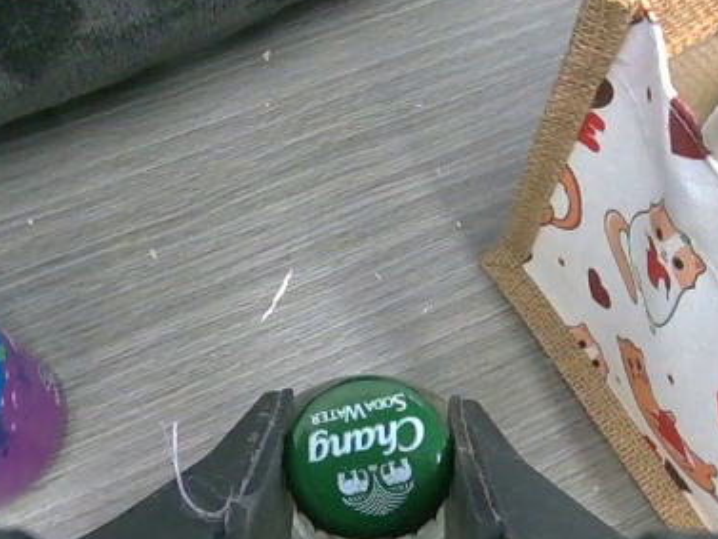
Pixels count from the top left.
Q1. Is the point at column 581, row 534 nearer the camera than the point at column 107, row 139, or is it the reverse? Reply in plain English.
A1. Of the point at column 581, row 534 and the point at column 107, row 139, the lower depth value goes to the point at column 581, row 534.

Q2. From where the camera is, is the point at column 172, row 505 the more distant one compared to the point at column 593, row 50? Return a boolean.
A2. false

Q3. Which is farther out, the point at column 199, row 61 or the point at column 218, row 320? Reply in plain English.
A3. Seen from the camera, of the point at column 199, row 61 and the point at column 218, row 320 the further one is the point at column 199, row 61.

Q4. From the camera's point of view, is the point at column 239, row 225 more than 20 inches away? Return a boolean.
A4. false

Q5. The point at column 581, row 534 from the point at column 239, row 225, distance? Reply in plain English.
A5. The straight-line distance between the point at column 581, row 534 and the point at column 239, row 225 is 10.3 inches.

